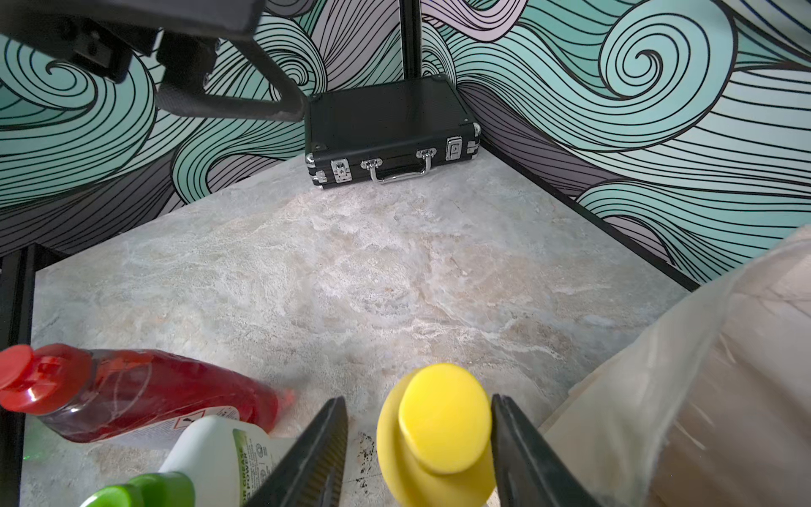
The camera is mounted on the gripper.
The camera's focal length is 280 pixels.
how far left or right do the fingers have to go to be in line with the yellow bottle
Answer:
Right 6 millimetres.
